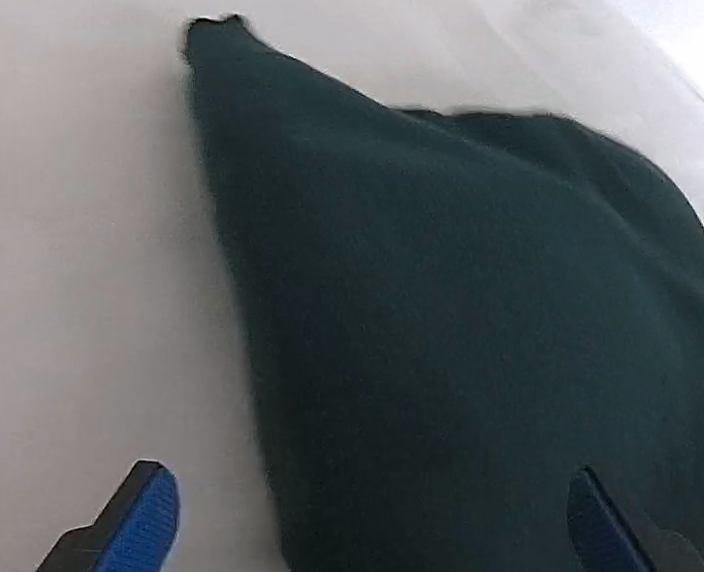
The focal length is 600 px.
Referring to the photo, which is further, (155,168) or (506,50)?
(506,50)

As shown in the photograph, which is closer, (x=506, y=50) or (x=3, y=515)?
(x=3, y=515)

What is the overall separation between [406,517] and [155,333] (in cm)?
10.5

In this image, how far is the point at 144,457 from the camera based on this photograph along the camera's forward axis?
0.167 metres

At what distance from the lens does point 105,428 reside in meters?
0.169

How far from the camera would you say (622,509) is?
0.089 meters

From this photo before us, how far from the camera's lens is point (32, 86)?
0.253 meters

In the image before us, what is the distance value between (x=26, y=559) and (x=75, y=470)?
3.1 cm

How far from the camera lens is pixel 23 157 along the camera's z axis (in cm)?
22.4

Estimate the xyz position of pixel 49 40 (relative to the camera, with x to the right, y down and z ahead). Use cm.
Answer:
(-16.7, -13.6, 28.1)

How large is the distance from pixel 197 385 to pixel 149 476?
0.283 feet

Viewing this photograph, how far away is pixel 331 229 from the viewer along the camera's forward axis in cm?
18.7

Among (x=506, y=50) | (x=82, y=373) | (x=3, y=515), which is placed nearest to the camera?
(x=3, y=515)

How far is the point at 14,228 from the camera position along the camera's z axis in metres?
0.202

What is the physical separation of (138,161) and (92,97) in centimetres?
5.3

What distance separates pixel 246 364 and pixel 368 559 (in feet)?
0.277

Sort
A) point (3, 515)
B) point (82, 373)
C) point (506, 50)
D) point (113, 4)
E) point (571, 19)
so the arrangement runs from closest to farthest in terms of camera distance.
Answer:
1. point (3, 515)
2. point (82, 373)
3. point (113, 4)
4. point (506, 50)
5. point (571, 19)

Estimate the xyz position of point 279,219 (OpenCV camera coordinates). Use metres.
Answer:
(-0.023, -0.021, 0.190)

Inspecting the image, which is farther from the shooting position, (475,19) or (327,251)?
(475,19)

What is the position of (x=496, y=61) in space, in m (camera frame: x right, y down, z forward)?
(0.106, -0.168, 0.417)

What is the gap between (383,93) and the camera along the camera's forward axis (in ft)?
1.101

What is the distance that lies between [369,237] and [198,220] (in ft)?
0.271

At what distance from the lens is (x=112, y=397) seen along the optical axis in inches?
6.93
